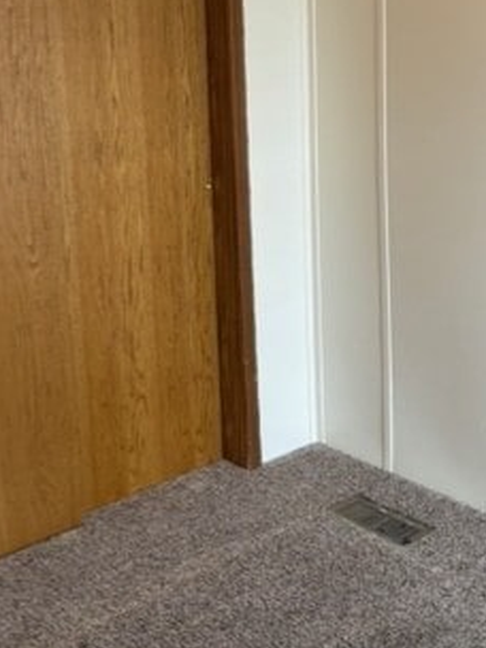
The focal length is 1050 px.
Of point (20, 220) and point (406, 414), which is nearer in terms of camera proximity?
point (20, 220)

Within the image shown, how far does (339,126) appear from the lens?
10.7 ft

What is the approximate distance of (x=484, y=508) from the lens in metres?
3.13

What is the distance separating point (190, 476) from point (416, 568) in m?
0.85

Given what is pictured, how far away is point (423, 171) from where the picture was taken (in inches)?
119

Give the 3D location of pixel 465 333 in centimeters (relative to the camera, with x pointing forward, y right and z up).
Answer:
(304, 62, -2)

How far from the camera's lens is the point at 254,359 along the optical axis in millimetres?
3407

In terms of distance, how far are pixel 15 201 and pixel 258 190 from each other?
842mm

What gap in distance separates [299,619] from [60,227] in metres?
1.19

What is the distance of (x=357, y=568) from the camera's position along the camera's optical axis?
289 cm

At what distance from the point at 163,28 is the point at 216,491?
1.43 metres

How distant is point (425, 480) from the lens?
130 inches

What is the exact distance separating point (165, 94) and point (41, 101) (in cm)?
46

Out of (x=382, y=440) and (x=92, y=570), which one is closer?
(x=92, y=570)

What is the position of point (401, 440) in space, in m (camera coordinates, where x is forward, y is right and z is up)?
(3.34, 0.48, -0.35)

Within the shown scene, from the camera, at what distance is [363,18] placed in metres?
3.07

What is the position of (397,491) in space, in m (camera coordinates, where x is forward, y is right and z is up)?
(3.29, 0.46, -0.50)

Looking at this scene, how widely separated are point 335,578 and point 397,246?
97 centimetres

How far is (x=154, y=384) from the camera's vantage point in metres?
3.31

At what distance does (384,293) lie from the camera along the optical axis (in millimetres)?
3248

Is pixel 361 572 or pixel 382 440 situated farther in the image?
pixel 382 440
